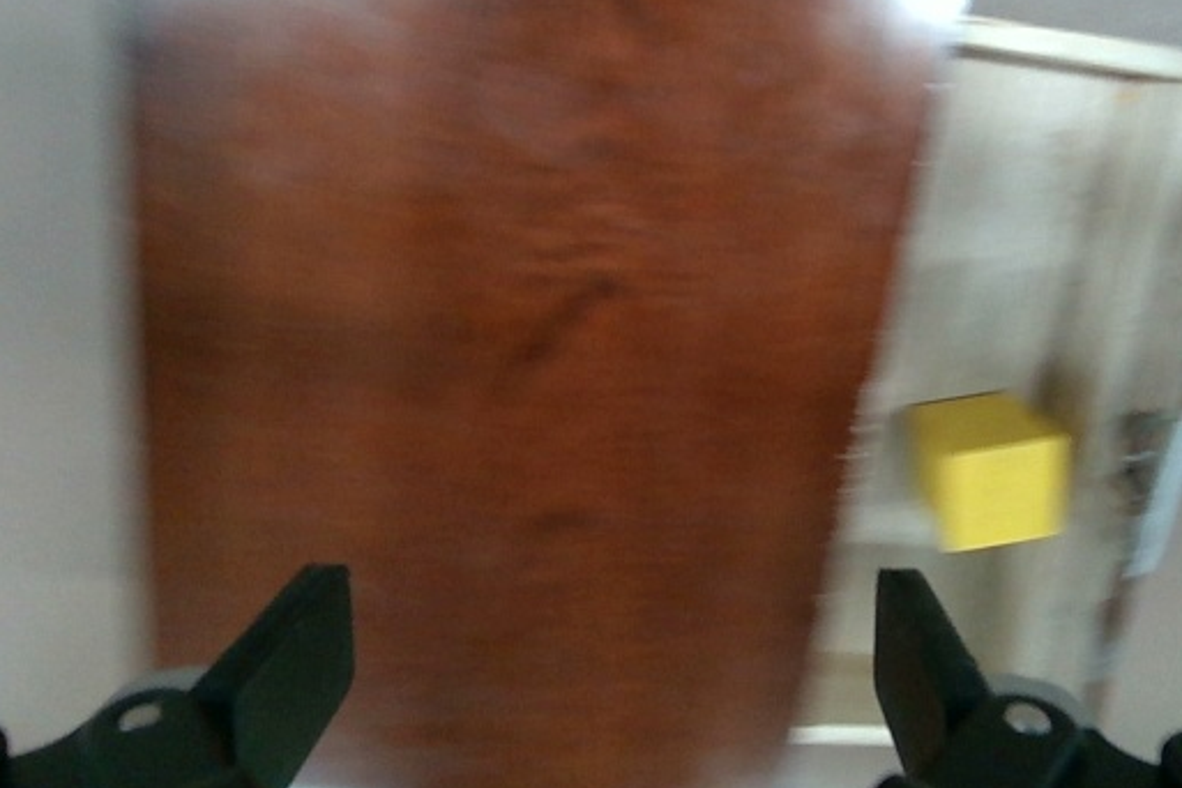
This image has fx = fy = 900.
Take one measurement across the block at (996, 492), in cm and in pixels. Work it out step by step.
Real span ≈ 7.8 cm
Edge pixels: (982, 396), (1004, 546)
Apparent span = √((1004 - 982)² + (546 - 396)²) = 152 px
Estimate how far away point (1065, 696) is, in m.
0.129
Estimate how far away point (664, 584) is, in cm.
33.1
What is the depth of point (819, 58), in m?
0.282
